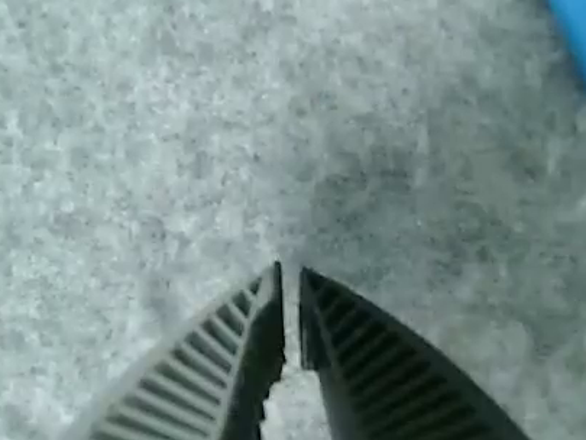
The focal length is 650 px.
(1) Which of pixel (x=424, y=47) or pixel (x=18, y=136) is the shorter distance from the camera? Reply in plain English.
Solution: In the comparison between pixel (x=424, y=47) and pixel (x=18, y=136), the closer to the camera is pixel (x=424, y=47).
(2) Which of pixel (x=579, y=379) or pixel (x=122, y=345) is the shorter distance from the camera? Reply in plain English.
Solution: In the comparison between pixel (x=579, y=379) and pixel (x=122, y=345), the closer to the camera is pixel (x=579, y=379).
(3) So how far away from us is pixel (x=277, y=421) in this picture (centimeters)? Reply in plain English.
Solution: The estimated depth of pixel (x=277, y=421) from the camera is 13.8 cm.
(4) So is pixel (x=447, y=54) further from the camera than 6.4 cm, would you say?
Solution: Yep
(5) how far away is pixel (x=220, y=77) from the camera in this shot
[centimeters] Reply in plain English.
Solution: Seen from the camera, pixel (x=220, y=77) lies at a depth of 12.9 cm.
